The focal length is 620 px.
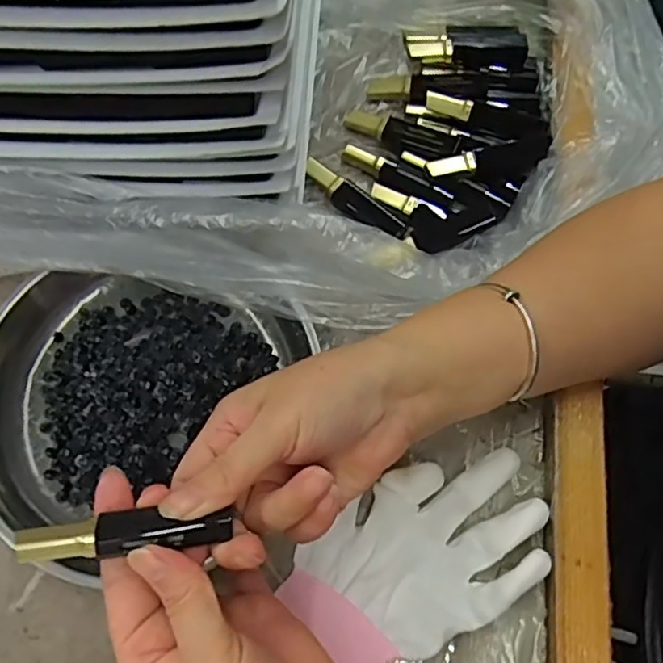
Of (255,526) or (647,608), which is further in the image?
(647,608)

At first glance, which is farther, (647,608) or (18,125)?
(647,608)

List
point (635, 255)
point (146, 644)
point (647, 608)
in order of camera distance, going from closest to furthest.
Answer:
1. point (146, 644)
2. point (635, 255)
3. point (647, 608)

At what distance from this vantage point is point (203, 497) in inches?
9.93

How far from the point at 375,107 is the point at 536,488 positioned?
28.3cm

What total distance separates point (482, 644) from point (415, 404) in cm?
15.1

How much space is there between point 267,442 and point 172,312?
17.5cm

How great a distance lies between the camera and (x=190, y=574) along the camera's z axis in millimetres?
243

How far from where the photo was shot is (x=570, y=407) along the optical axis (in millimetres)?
357

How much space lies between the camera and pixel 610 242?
0.32m

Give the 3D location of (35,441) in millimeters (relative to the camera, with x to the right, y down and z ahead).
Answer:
(-179, 66, 381)

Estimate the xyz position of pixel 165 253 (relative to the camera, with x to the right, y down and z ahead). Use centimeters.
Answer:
(-9.6, -4.5, 36.1)

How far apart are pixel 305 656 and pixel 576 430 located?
7.62 inches

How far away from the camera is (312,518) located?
260 millimetres

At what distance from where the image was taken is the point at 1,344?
0.38 metres

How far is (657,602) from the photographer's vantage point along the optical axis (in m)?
0.37

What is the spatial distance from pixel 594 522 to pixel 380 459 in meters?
0.14

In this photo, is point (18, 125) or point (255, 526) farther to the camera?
point (18, 125)

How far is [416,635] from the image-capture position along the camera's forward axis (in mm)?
327

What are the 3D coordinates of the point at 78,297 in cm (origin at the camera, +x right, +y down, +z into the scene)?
(-16.5, -2.2, 40.9)

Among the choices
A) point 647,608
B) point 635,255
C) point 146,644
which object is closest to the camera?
point 146,644

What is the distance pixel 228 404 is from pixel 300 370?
4.0 cm

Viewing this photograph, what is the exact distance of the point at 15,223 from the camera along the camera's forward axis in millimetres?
337
